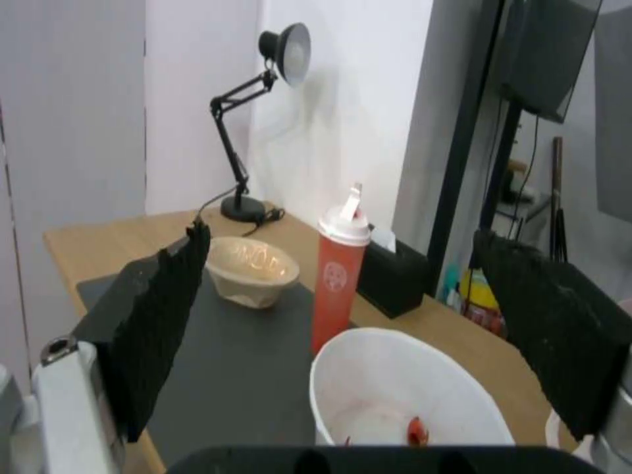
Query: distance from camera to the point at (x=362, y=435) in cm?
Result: 44.0 cm
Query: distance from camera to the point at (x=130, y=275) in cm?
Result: 8.7 cm
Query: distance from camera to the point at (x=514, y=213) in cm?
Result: 167.9 cm
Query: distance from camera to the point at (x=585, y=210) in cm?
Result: 232.3 cm
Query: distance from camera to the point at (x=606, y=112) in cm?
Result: 150.3 cm
